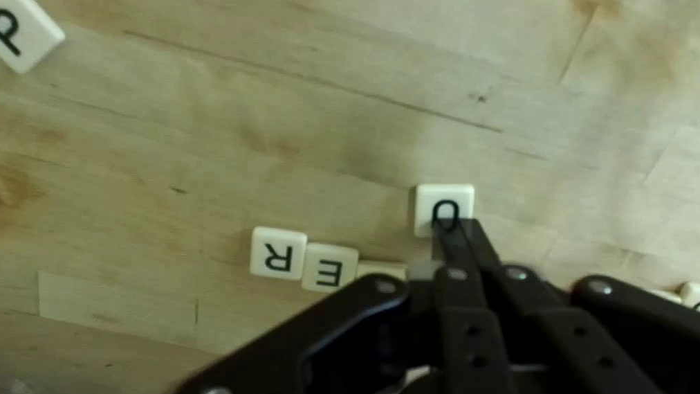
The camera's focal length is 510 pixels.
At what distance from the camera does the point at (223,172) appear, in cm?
16.6

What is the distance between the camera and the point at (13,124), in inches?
6.3

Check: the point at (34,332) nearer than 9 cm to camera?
no

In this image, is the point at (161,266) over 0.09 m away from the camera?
yes

